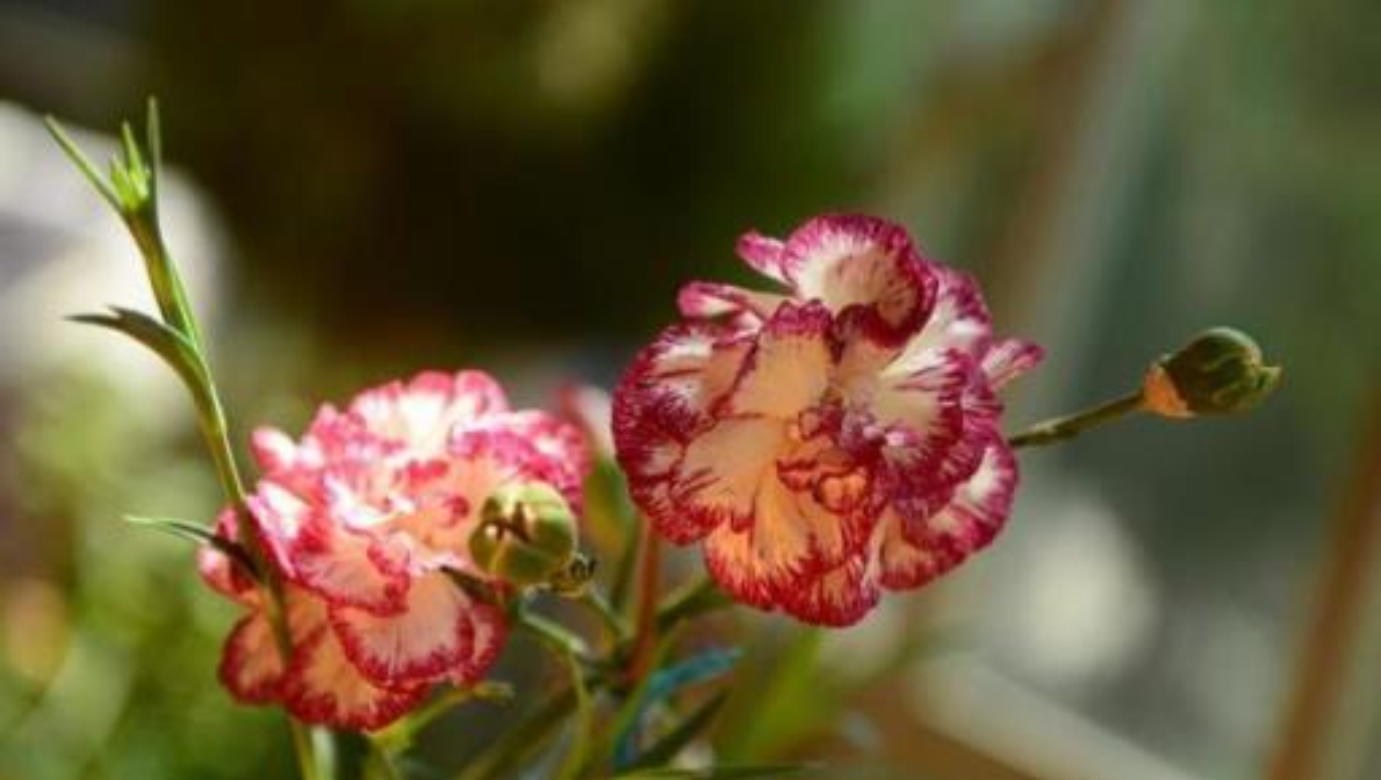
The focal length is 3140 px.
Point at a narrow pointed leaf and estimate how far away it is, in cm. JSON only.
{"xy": [157, 344], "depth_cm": 38.3}
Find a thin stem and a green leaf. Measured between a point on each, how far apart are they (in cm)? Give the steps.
Thin stem: pixel (645, 608), depth ≈ 42.8 cm
Green leaf: pixel (718, 773), depth ≈ 40.7 cm
Difference in the image plane ≈ 2.2 cm
Depth difference = 42.8 − 40.7 = 2.1 cm
Distance = √(difference in the image plane² + depth difference²) = √(2.2² + 2.1²) = 3.0 cm
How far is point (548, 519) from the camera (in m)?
0.374
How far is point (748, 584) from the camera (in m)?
0.381
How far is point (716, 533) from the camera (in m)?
0.382
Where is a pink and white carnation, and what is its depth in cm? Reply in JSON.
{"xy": [824, 422], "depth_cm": 37.5}
